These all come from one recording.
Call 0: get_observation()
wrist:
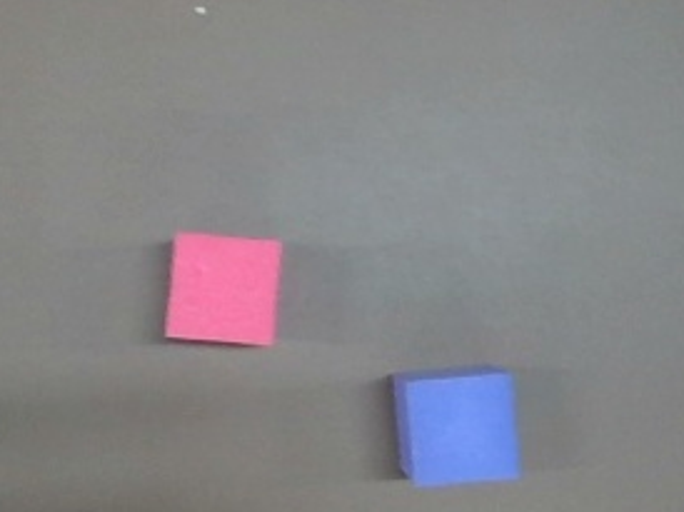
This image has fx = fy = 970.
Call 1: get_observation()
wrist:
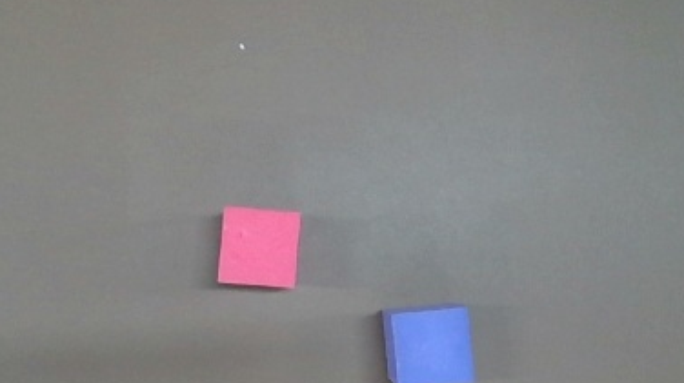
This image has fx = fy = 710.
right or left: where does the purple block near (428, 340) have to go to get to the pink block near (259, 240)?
Left.
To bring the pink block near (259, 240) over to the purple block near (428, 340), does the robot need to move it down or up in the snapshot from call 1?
Down.
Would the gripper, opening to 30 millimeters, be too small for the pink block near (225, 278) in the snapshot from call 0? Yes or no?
Yes.
